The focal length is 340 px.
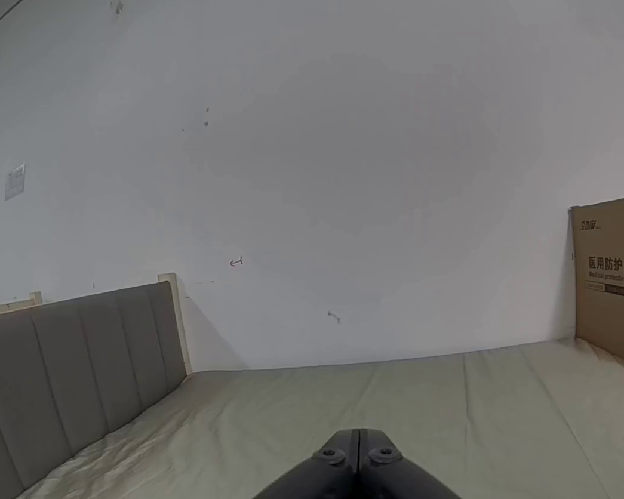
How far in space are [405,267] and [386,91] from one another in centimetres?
63.5

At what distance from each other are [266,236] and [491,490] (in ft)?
3.327

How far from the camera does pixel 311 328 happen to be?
3.831 ft

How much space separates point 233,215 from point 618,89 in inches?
66.26

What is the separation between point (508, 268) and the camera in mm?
1053

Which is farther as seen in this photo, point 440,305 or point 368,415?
point 440,305

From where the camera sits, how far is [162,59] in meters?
1.271

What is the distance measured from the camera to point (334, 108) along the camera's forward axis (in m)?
1.153

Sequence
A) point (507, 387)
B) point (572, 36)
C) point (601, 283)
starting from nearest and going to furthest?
point (507, 387) < point (601, 283) < point (572, 36)

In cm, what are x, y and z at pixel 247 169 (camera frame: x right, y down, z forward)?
(-23.7, -29.1, 120.7)

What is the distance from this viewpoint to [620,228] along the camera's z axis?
2.379ft

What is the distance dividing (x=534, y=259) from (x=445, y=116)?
0.605 metres

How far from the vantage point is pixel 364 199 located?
1138 mm

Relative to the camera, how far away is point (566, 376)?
68.0 cm

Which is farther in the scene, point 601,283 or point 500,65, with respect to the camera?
point 500,65

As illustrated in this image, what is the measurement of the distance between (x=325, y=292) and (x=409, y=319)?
1.009ft

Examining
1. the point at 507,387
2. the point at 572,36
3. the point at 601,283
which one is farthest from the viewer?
the point at 572,36

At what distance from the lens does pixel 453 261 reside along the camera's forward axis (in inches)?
42.80

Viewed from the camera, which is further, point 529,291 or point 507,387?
point 529,291

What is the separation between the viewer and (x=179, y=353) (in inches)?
45.59

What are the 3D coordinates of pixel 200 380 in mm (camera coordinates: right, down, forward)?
(-408, 456, 1115)

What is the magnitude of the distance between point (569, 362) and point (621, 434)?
0.432 metres

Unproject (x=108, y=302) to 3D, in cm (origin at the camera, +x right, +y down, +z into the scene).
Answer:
(-58.1, 13.4, 85.4)
